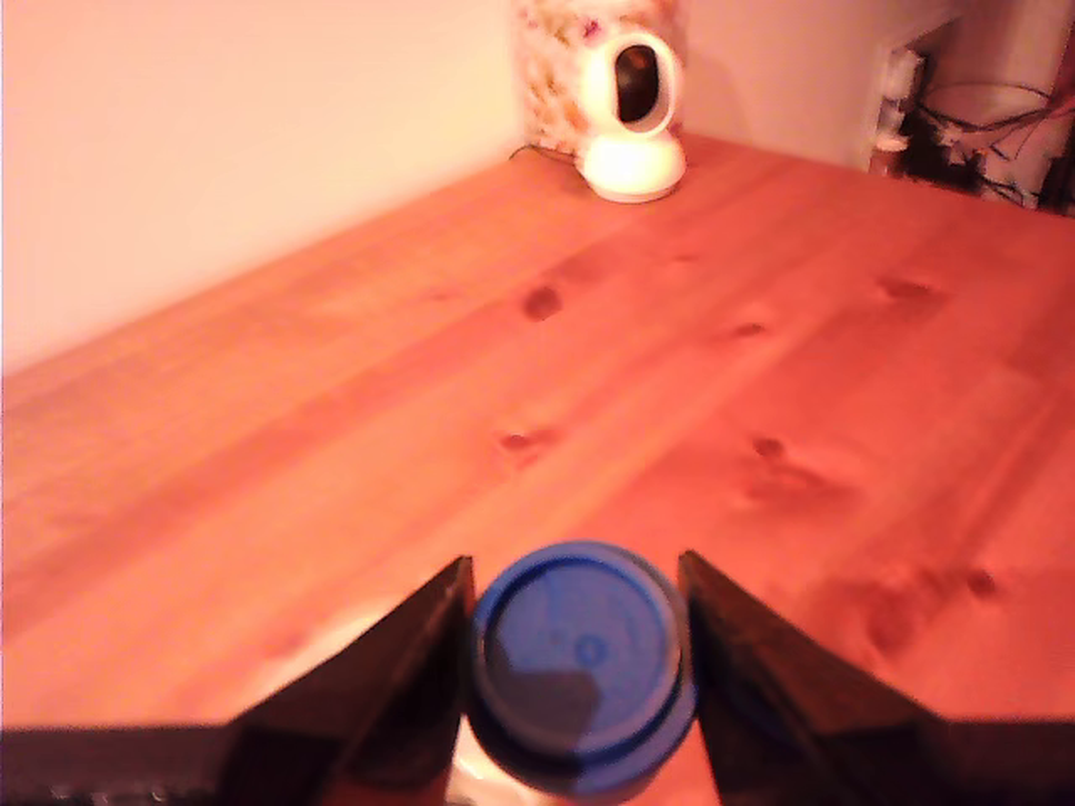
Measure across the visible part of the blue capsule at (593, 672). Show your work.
Actual size ≈ 3.4 cm
Edge pixels: (460, 692), (691, 658)
Size in the image = √((691 − 460)² + (692 − 658)²) = 233 px
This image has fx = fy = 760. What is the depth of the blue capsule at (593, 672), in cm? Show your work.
Depth = focal length × actual size / size in the image = 760 × 3.4 / 233 = 11.1 cm
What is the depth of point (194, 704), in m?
0.30
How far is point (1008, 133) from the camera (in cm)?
122.5
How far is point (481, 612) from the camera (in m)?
0.11
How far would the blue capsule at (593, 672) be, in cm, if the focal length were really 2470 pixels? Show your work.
Depth = focal length × actual size / size in the image = 2470 × 3.4 / 233 = 36.0 cm
